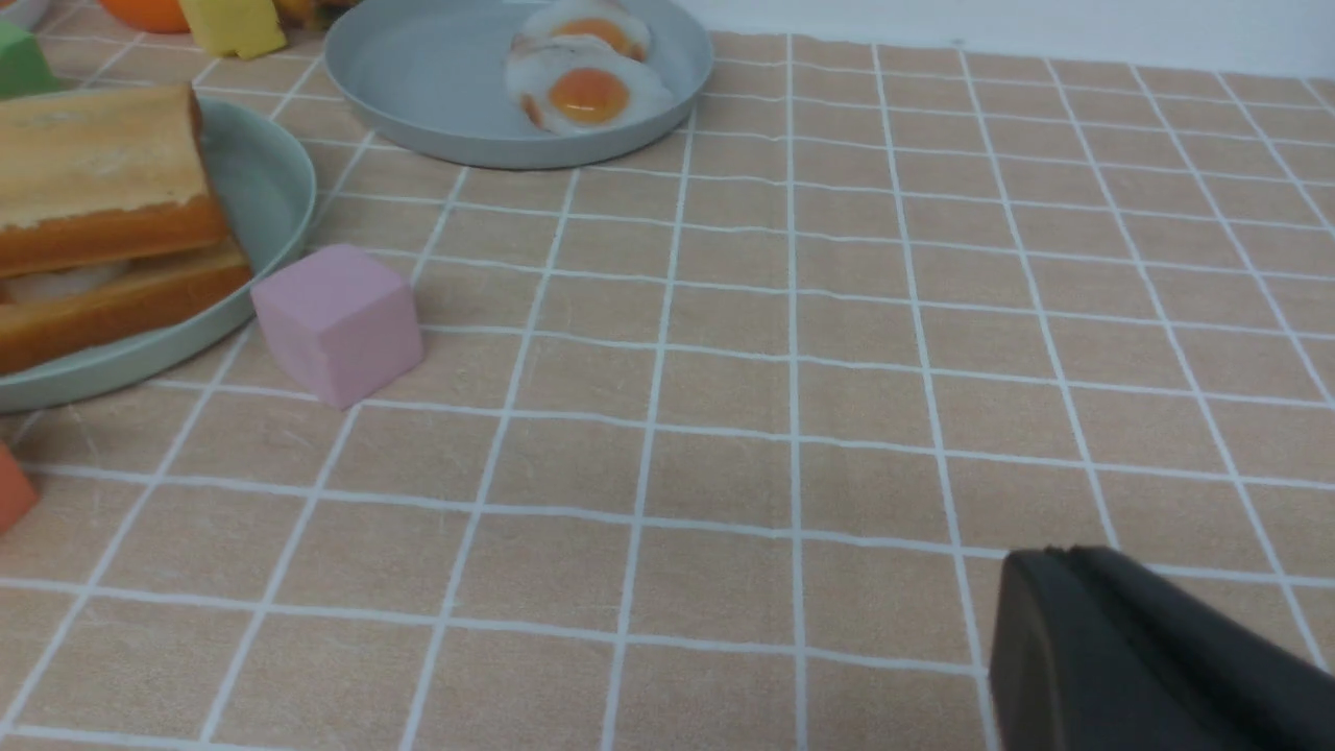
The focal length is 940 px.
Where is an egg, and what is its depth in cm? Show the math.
Location: (581, 90)
Edge pixels: (506, 86), (662, 83)
Span in the image = sqrt((662 - 506)^2 + (86 - 83)^2) = 156 px
Actual span: about 7.5 cm
Distance = focal length * actual span / span in the image = 940 * 7.5 / 156 = 45.2 cm
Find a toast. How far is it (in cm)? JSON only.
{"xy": [108, 199], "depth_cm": 30.3}
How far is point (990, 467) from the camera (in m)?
0.307
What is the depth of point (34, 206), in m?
0.297
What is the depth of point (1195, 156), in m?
0.463
